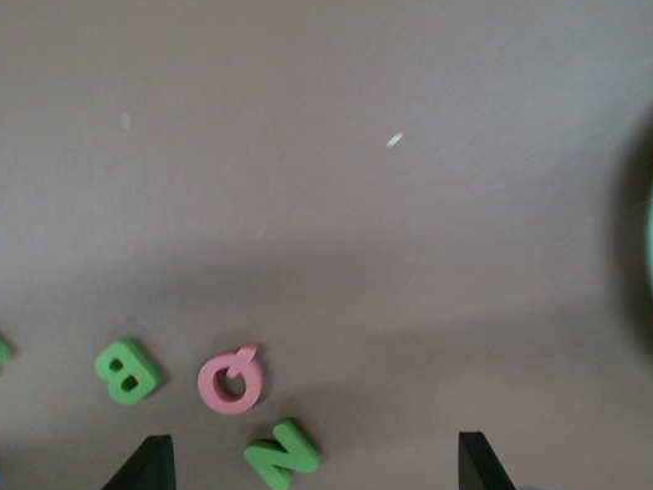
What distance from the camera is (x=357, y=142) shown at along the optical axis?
0.238 metres

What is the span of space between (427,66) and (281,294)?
13.3 cm

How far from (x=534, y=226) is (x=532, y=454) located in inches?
4.75

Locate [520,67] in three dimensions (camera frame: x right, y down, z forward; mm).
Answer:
(93, -84, 228)

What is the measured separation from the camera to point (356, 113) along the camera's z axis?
0.776ft

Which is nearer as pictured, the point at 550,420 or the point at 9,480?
the point at 550,420

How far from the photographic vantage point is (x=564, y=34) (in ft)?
0.738

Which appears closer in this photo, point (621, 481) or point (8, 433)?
point (621, 481)

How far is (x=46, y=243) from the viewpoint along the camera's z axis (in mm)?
256

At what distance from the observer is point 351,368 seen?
248 millimetres

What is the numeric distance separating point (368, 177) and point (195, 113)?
3.58 inches

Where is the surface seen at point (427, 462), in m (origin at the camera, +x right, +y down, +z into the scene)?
(0.054, 0.116, 0.249)

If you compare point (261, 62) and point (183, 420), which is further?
point (183, 420)

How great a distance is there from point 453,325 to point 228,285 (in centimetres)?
11.7

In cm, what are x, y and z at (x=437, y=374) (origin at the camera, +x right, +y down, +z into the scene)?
(5.7, 6.8, 24.5)

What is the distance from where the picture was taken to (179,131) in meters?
0.244

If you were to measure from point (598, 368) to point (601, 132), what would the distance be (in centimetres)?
11.8

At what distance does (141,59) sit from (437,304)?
0.190m

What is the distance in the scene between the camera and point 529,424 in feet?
0.796

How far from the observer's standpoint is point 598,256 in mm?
231

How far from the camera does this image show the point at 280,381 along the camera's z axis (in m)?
0.252
